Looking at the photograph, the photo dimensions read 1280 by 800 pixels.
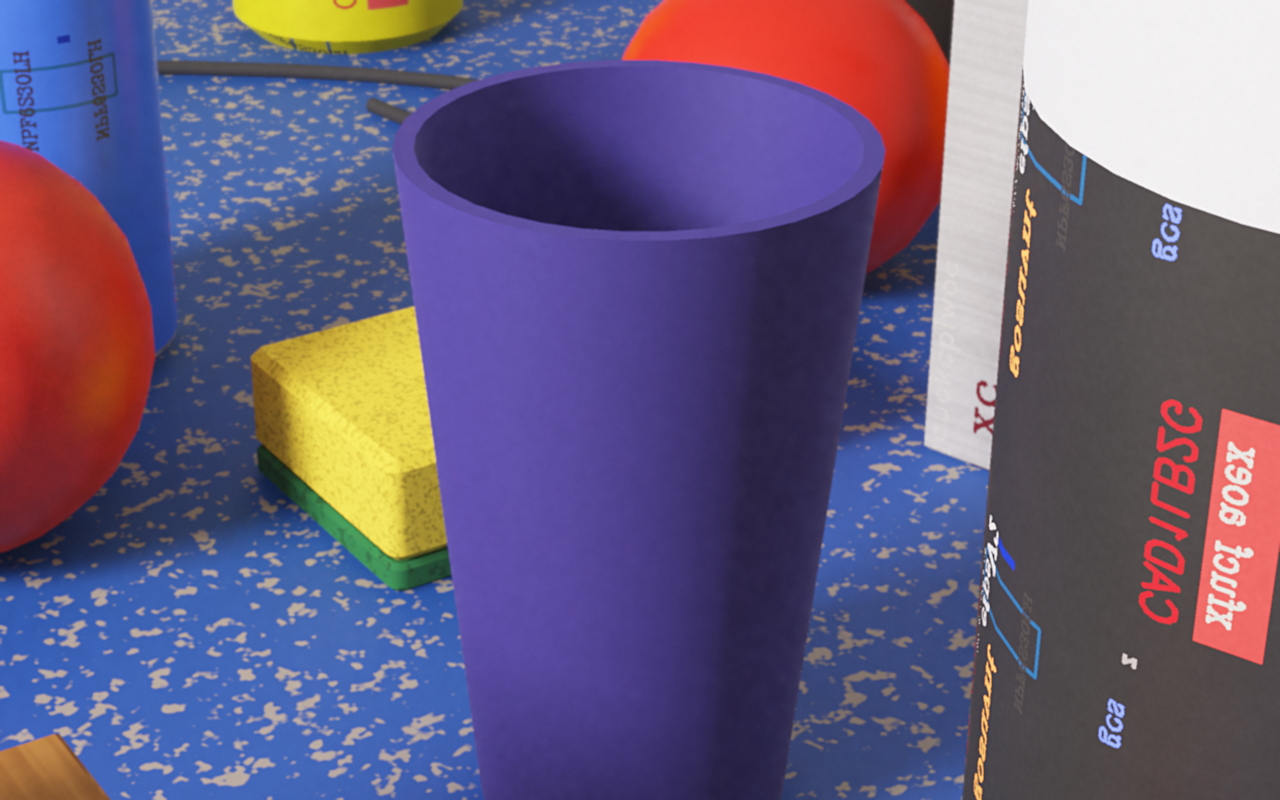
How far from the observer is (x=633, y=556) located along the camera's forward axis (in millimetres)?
364

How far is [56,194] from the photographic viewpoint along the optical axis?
1.501 feet

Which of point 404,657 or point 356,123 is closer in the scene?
point 404,657

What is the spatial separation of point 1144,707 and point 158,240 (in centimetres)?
32.5

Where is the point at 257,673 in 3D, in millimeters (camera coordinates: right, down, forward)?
(-67, 48, 445)

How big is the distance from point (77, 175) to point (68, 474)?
0.277ft

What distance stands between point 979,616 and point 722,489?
7.3 cm

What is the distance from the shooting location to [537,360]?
1.149ft

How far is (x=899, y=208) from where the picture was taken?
0.560 metres

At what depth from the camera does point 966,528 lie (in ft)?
1.617

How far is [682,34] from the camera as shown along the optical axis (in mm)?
557

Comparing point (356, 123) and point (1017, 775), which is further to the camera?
point (356, 123)

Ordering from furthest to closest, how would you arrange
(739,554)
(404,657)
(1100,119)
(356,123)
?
(356,123) > (404,657) > (739,554) > (1100,119)

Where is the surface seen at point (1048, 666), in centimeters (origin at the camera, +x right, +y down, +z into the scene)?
(4.3, 2.8, 27.1)

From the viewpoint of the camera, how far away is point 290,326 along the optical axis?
1.870ft

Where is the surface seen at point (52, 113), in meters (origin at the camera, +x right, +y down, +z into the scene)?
(-0.116, -0.057, 0.507)

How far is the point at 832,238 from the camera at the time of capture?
0.351m

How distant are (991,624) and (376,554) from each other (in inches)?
8.10

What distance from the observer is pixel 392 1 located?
0.720m

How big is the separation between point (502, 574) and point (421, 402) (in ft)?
0.353

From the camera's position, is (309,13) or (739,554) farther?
(309,13)

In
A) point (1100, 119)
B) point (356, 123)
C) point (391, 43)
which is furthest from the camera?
point (391, 43)

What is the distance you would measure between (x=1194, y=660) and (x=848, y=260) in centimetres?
11.7
